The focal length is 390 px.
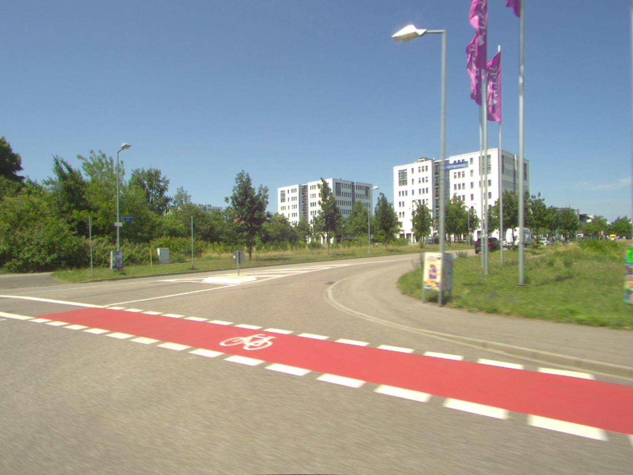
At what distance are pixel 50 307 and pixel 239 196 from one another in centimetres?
2030

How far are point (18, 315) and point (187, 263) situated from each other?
59.6 feet

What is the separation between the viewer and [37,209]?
26416 mm

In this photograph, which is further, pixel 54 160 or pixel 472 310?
pixel 54 160

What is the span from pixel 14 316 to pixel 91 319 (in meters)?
2.14

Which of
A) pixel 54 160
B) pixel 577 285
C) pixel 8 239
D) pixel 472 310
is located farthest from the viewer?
pixel 54 160

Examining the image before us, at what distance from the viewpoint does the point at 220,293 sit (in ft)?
39.8

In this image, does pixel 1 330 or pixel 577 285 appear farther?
pixel 577 285

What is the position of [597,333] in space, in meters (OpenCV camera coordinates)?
(4.55, 1.49, 6.51)

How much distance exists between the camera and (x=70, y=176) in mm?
29120

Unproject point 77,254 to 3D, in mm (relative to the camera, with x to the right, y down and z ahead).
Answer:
(-15408, 1032, 24251)

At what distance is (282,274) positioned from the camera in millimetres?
18640

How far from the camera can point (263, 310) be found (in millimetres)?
8932

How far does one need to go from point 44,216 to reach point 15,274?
7550 millimetres

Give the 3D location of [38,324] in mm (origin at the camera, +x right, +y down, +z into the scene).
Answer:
(-5429, 1627, 7304)

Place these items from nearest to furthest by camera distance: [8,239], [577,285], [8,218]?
1. [577,285]
2. [8,239]
3. [8,218]

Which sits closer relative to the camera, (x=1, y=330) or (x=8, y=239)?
(x=1, y=330)

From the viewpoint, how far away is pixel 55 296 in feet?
38.2

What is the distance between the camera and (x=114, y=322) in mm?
7534

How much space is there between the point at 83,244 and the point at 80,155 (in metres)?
8.87

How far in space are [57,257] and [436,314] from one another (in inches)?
960

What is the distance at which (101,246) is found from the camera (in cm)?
2618

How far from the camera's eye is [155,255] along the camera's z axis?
2894 cm
